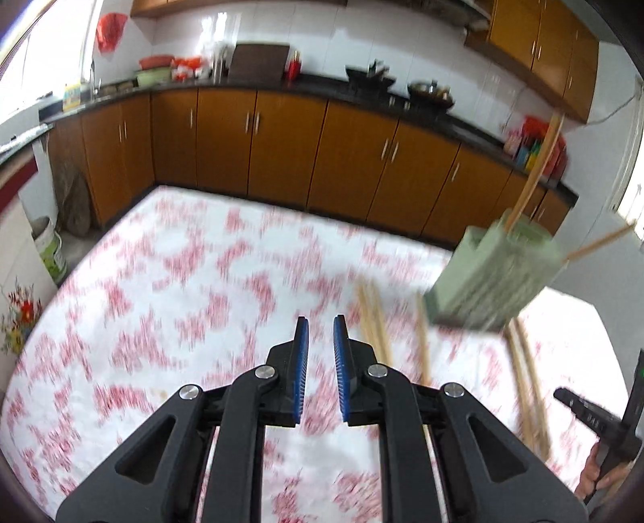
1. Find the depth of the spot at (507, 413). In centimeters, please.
Approx. 18.0 centimeters
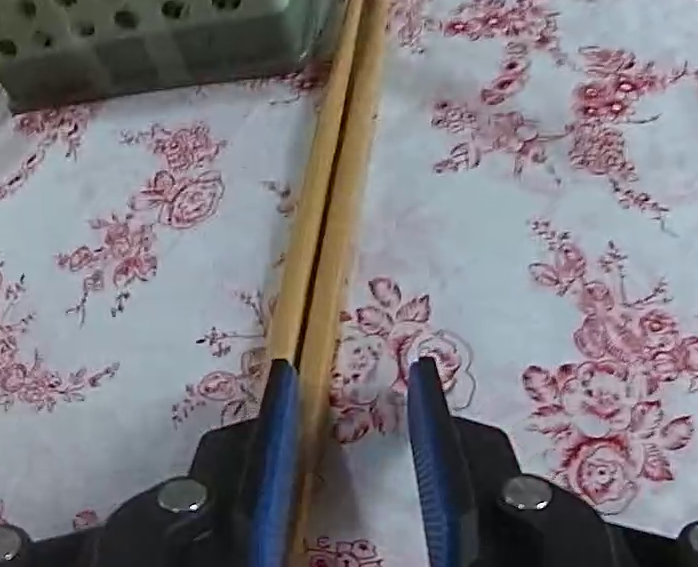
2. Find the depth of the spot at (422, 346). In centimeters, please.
Approx. 13.8 centimeters
